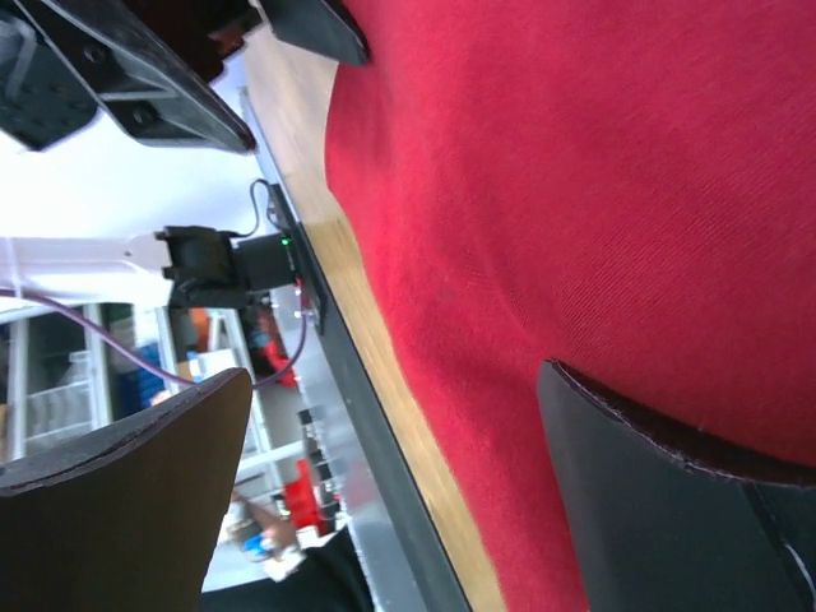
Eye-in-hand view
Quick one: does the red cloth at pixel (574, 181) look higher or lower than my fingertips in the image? higher
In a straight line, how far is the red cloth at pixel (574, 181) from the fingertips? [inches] 2.9 inches
